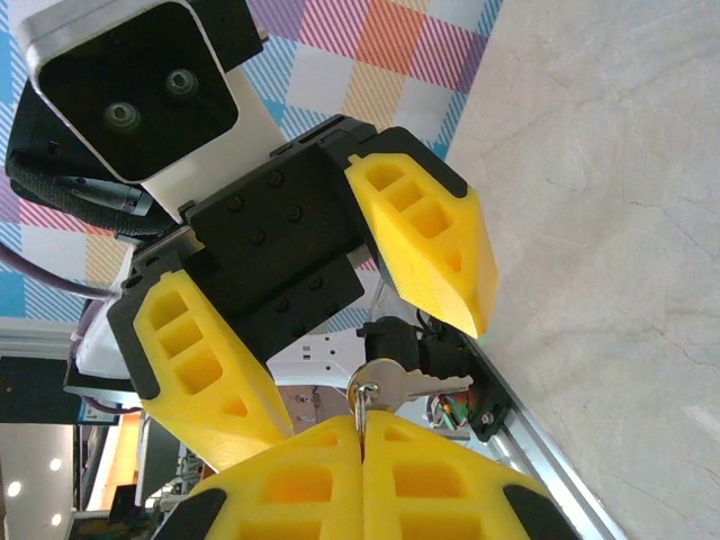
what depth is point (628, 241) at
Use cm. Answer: 38.2
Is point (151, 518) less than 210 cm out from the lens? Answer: No.
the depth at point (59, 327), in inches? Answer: 29.2
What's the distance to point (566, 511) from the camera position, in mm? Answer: 405
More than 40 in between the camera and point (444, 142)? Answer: No.
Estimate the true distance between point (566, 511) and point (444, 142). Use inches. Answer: 22.4
